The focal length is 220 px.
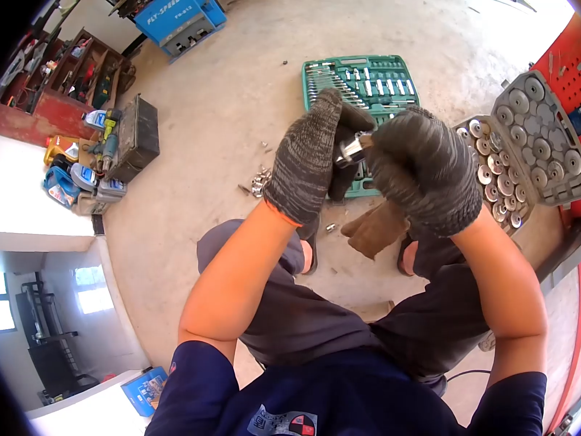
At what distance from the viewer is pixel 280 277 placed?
0.391 meters

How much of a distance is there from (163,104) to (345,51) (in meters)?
1.070

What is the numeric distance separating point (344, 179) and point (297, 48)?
1063mm

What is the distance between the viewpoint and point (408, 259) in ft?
2.008

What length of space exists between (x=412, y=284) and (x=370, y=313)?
18.4cm

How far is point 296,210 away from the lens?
20.6 centimetres

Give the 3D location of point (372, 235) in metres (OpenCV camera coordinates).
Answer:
(0.150, 0.032, 0.390)

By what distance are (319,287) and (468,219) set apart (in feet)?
2.227

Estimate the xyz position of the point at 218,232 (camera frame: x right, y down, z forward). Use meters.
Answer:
(-0.121, 0.024, 0.362)

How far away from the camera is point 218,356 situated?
0.788 feet

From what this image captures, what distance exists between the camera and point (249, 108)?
3.013 ft

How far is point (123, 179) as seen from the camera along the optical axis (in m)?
1.048

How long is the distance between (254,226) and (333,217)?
22.27 inches

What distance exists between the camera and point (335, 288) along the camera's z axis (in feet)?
2.500

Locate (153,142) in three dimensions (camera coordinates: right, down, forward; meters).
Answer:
(-0.758, -0.412, 1.010)

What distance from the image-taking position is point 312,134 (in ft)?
0.581

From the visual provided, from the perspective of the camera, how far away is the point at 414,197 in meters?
0.159

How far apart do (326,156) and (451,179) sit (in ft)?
0.342
